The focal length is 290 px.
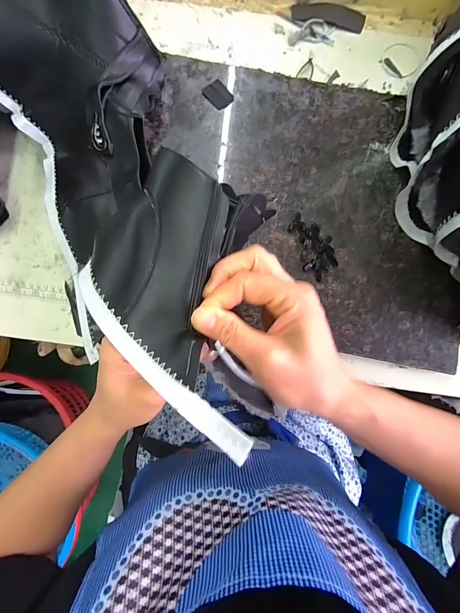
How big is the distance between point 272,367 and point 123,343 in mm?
105

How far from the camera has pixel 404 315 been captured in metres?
0.367

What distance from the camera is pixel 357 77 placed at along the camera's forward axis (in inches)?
16.40

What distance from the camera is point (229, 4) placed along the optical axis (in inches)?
16.71

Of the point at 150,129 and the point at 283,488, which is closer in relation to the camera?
the point at 283,488

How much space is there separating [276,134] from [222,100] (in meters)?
0.087

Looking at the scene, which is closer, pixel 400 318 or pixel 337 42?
pixel 400 318

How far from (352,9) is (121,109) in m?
0.378

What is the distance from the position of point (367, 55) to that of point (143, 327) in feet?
1.658

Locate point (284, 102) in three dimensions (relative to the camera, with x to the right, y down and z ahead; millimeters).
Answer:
(74, -275, 390)

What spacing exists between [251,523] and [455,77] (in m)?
0.461

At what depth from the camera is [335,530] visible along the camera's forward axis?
22.1 cm

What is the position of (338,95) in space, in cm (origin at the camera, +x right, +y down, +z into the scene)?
(14.7, -28.4, 39.1)

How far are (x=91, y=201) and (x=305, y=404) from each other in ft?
1.017

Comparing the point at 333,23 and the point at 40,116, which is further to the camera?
the point at 333,23

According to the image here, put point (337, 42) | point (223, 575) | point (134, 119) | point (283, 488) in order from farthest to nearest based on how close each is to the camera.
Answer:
1. point (337, 42)
2. point (134, 119)
3. point (283, 488)
4. point (223, 575)

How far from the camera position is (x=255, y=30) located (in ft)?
1.383

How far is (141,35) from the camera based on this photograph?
0.337m

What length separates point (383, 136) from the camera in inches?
15.27

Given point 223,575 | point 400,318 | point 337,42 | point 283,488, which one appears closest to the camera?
point 223,575

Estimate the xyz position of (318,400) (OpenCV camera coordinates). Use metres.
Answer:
(0.060, 0.064, 0.197)

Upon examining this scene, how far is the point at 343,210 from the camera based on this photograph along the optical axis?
378 millimetres

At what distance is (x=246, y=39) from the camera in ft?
1.382
